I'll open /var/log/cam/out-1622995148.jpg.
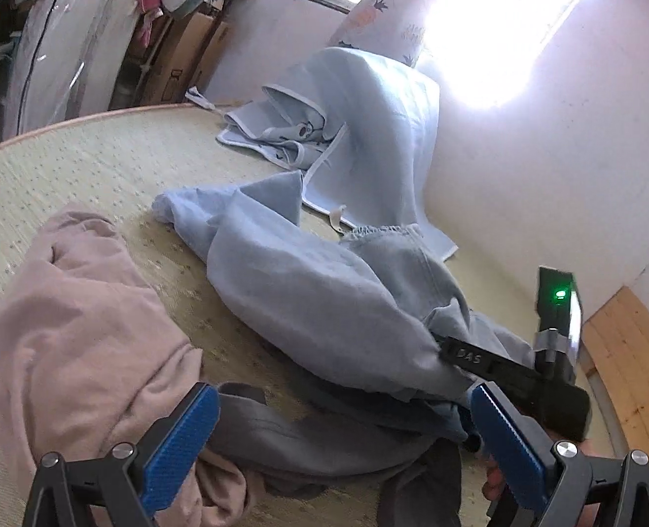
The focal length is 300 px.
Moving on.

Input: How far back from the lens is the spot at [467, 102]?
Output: I'd say 98.4 cm.
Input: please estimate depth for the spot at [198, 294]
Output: 32.0 cm, roughly.
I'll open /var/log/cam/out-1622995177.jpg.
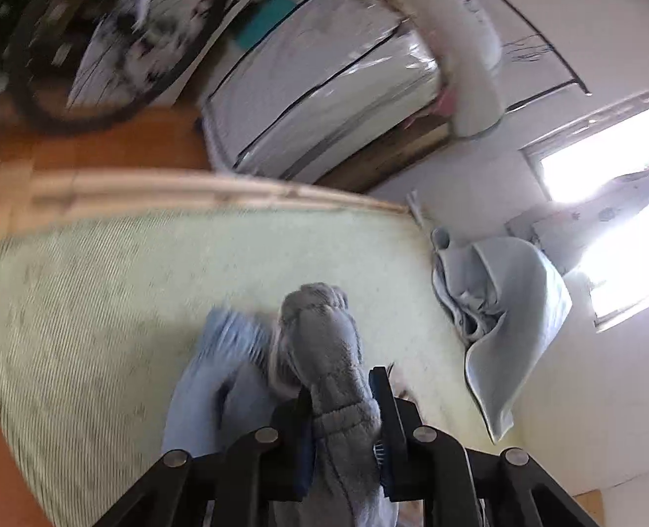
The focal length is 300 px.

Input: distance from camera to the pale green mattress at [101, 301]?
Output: Roughly 19.0 cm from the viewpoint.
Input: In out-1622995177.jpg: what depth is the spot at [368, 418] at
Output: Roughly 8.0 cm from the viewpoint.
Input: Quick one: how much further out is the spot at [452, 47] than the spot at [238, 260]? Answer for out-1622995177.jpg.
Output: It's 32.9 cm deeper.
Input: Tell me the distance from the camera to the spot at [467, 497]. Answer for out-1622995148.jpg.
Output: The camera is 26.5 cm from the spot at [467, 497].
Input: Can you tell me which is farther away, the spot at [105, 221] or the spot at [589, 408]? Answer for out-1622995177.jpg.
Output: The spot at [589, 408] sits farther back.
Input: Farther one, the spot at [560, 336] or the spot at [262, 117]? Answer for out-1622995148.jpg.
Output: It's the spot at [262, 117].
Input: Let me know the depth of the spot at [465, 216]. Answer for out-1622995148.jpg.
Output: It's roughly 118.3 cm from the lens.
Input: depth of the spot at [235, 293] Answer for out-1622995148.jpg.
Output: 26.3 cm or so.
